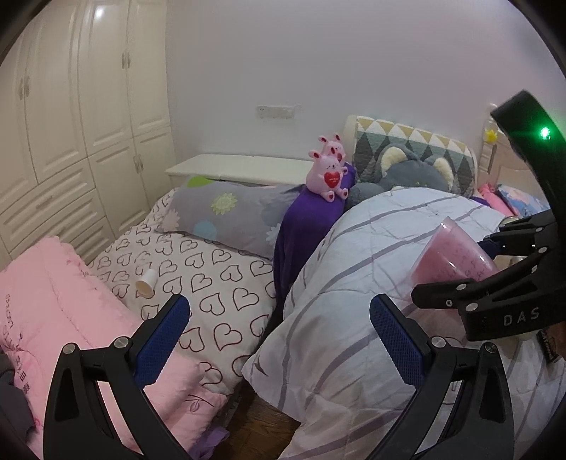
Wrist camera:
[request] Which has the lower depth value, the spot at column 341, row 274 or the spot at column 160, row 327? Reply in plain English.
[reply] Measured from the camera, the closer of the spot at column 341, row 274 and the spot at column 160, row 327 is the spot at column 160, row 327.
[request] Which has the lower depth value, the spot at column 305, row 87 or the spot at column 116, row 322? Reply in plain English.
[reply] Measured from the camera, the closer of the spot at column 305, row 87 and the spot at column 116, row 322 is the spot at column 116, row 322.
[request] Which has the lower depth value, the spot at column 446, row 345 or the spot at column 334, row 302? Reply in plain English.
[reply] Measured from the camera, the closer of the spot at column 446, row 345 and the spot at column 334, row 302 is the spot at column 446, row 345.
[request] From where this photo was taken, how far away is the spot at column 369, row 236? Reply in plain English.
[reply] The z-distance from the camera to the spot at column 369, row 236 is 0.244 m.
[request] Q: distance between the spot at column 446, row 345 and the spot at column 160, row 327? Reply in plain English.
[reply] The spot at column 160, row 327 lies at a distance from the spot at column 446, row 345 of about 0.118 m.
